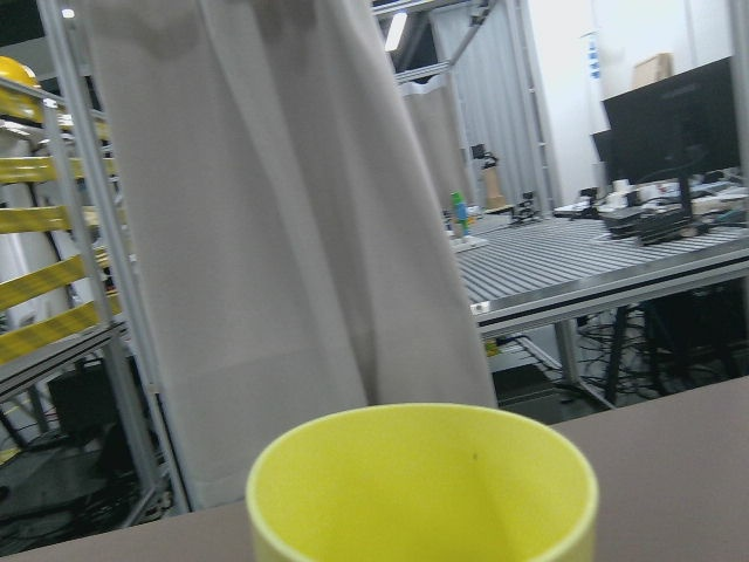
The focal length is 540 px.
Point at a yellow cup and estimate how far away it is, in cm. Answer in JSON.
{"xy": [399, 482], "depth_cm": 15.4}
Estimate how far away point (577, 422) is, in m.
0.44
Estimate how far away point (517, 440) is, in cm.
13.9
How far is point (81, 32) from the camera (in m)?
0.89
